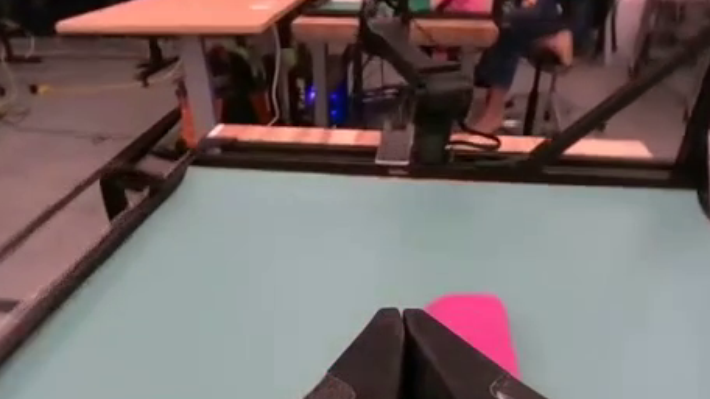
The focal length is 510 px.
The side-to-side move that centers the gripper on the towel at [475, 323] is 10cm to the right.
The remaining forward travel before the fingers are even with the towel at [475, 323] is 32cm.
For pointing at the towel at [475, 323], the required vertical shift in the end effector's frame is down.
